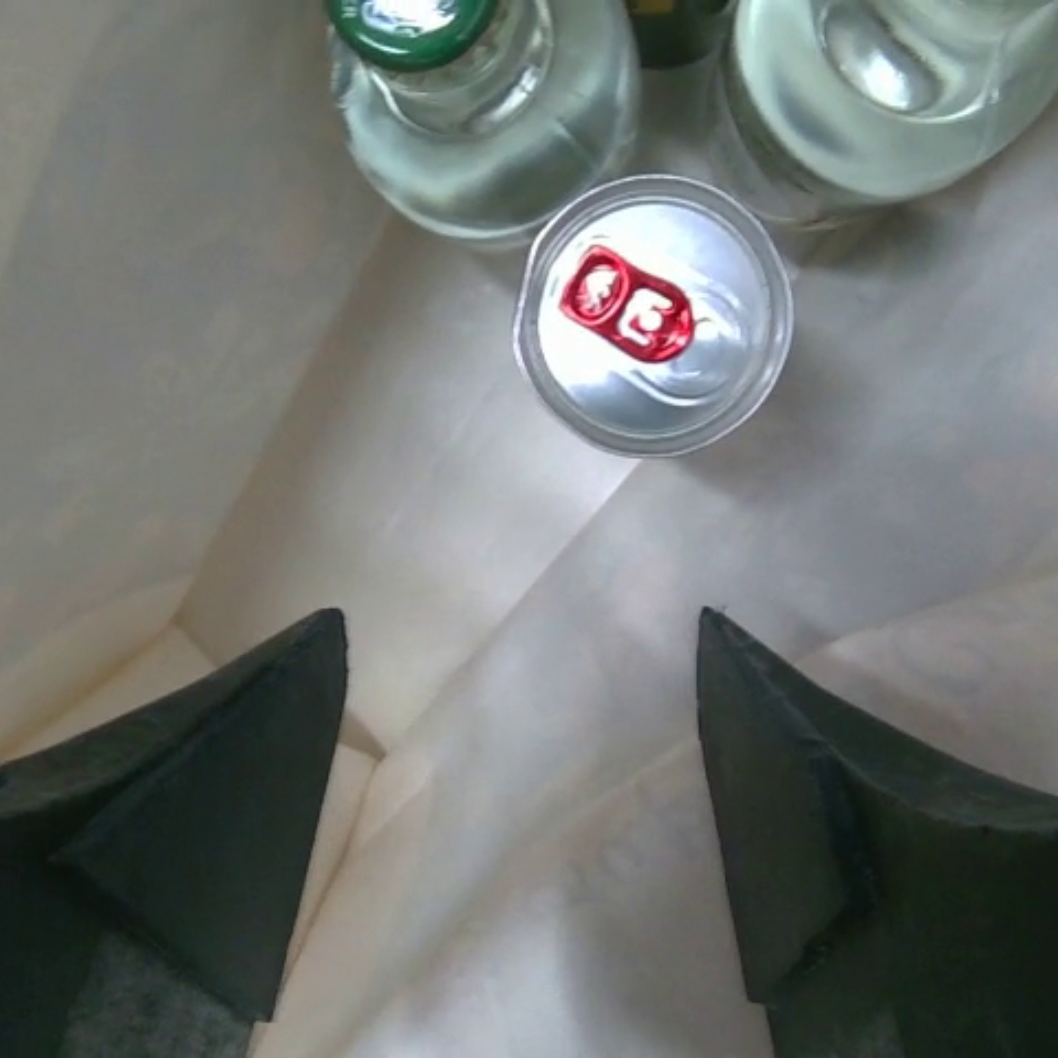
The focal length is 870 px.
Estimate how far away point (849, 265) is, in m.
0.25
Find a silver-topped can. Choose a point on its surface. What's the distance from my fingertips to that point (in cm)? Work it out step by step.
Where the fingertips would meet: pixel (517, 632), depth ≈ 14.9 cm
Silver-topped can: pixel (655, 318), depth ≈ 15.9 cm
Ahead = object depth - fingertip depth = 15.9 - 14.9 = 1.0 cm
Right of the fingertips ≈ 2.5 cm
Down from the fingertips ≈ -5.6 cm
Distance = sqrt(ahead^2 + right^2 + down^2) = sqrt(1.0^2 + 2.5^2 + (-5.6)^2) = 6.2 cm
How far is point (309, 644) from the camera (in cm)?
12.8
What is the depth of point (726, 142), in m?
0.22
